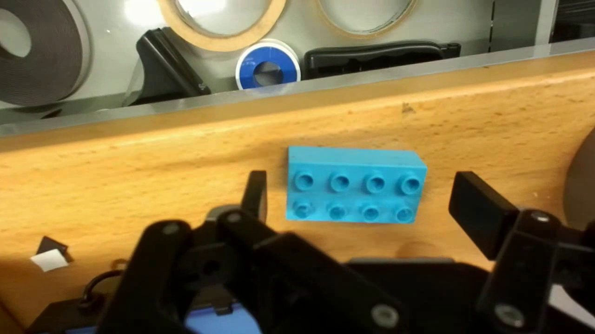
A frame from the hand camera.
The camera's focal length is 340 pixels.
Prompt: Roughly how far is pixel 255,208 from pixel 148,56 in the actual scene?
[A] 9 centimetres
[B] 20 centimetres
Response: [B] 20 centimetres

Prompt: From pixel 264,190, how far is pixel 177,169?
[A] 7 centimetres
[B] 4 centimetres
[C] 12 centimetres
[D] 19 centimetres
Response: [A] 7 centimetres

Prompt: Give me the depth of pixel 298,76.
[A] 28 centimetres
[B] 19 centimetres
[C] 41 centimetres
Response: [A] 28 centimetres

